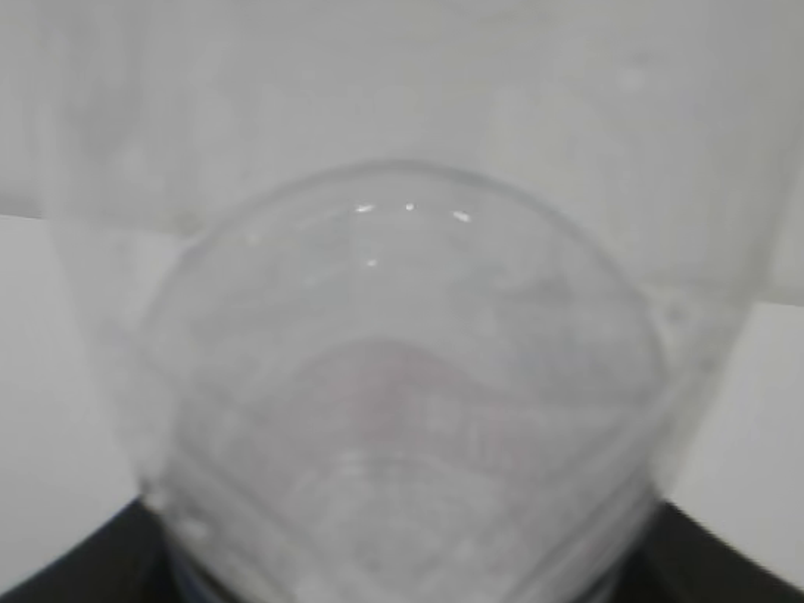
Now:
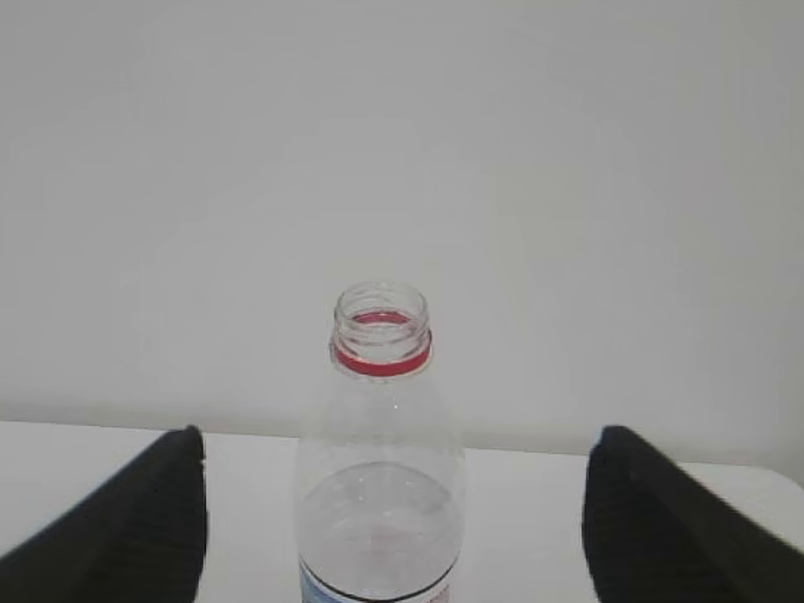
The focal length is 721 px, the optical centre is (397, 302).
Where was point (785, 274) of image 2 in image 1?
out of view
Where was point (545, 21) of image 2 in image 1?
out of view
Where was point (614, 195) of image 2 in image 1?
out of view
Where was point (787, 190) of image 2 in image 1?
out of view
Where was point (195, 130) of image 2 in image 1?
out of view
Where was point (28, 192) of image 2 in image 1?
out of view
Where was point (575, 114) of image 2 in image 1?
out of view
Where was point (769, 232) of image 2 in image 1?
out of view
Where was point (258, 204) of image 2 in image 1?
out of view
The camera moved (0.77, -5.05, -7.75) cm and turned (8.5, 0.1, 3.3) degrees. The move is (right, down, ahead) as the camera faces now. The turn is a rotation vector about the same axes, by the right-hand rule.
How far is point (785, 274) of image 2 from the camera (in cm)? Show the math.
Same point in image 1: out of view, so can't triangulate
Depth by eye ≈ 40.9 cm
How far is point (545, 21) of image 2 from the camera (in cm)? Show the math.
Same point in image 1: out of view, so can't triangulate
Depth by eye ≈ 34.5 cm
